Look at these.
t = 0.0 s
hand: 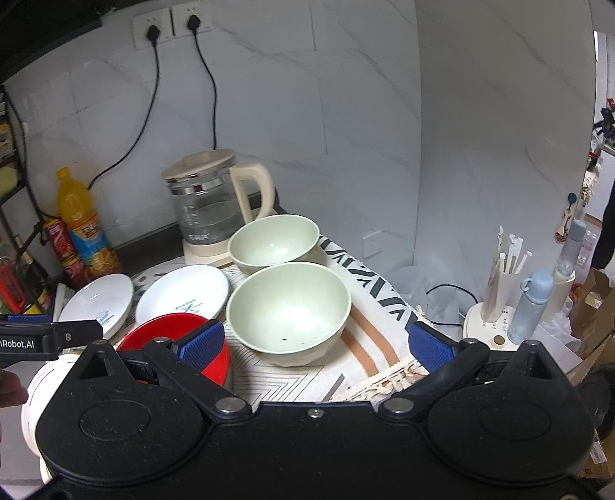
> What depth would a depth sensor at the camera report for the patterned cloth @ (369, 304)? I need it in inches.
16.5
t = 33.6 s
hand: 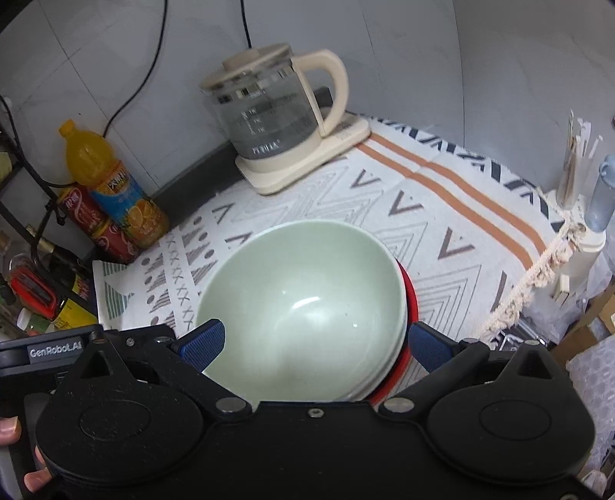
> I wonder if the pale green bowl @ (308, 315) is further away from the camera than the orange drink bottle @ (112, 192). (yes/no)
No
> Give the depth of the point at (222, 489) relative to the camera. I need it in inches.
1.3
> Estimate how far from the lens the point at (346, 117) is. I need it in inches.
18.9
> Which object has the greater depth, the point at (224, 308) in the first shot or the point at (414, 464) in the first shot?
point at (224, 308) in the first shot
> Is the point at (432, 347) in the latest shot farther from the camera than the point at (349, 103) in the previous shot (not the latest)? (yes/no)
No
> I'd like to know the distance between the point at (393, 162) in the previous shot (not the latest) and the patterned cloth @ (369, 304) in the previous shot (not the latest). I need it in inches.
25.0
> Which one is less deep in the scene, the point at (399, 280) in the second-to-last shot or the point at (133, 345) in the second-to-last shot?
point at (133, 345) in the second-to-last shot
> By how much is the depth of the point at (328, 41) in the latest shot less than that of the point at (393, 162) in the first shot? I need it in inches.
15.6
